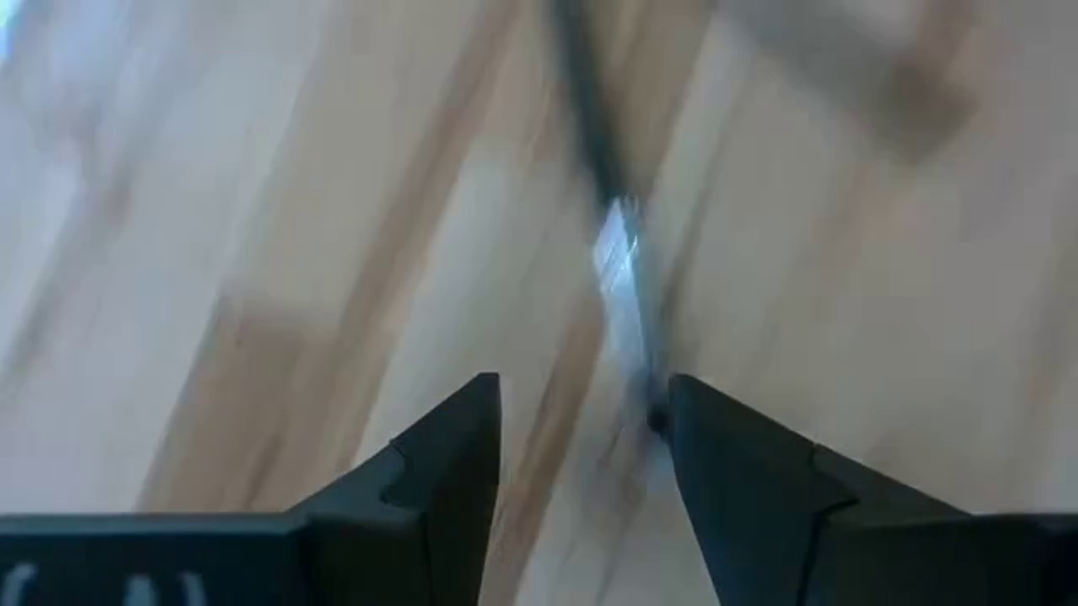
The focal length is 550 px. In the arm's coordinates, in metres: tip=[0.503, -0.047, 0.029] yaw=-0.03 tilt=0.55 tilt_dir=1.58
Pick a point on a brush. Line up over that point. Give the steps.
Brush: at (617, 276)
Going straight down, the gripper lands at: (590, 405)
Error right in the image ≈ 0.006 m
Error up in the image ≈ 0.029 m
Image right, in the arm's axes = (cos(yaw), sin(yaw)) = (cos(-0.03), sin(-0.03)) = (1.000, -0.030)
Image up, in the arm's axes = (-sin(yaw), cos(yaw)) = (0.030, 1.000)
Move = error right × image right + error up × image up = 0.006 × (1.000, -0.030) + 0.029 × (0.030, 1.000) = (0.007, 0.029) m
New position = tip + move = (0.503, -0.047) + (0.007, 0.029) = (0.510, -0.018) m
Distance to move = √(0.007² + 0.029²) = 0.030 m
Lined up before the move (within 0.02 m)? 0.030 ≥ 0.02, so no
